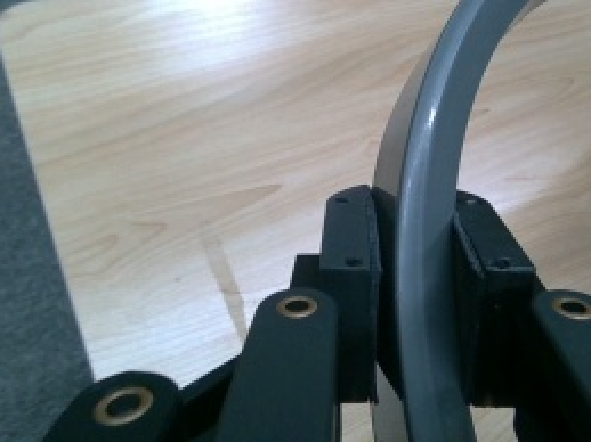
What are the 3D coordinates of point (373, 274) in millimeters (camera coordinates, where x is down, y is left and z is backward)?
(8, -12, -77)

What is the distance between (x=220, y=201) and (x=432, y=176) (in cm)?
23.0

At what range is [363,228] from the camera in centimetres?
8.8

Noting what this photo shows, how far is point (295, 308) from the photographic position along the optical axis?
7.4 centimetres

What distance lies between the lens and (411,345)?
7.9 cm

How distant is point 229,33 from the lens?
0.367 m

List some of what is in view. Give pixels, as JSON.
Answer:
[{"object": "ring", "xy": [423, 210]}]

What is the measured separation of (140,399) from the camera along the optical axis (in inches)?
2.46

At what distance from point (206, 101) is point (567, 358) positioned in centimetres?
31.0

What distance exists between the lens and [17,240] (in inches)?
37.98

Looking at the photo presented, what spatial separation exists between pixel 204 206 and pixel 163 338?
79 mm

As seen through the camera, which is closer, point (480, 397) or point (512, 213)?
point (480, 397)

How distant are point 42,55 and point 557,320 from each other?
361 millimetres

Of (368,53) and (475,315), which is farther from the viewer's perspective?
(368,53)

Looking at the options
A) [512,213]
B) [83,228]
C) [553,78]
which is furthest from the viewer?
[553,78]

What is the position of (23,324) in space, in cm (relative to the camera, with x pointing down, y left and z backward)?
(17.3, 45.1, -90.2)

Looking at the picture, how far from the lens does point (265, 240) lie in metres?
0.297

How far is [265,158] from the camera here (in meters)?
0.322
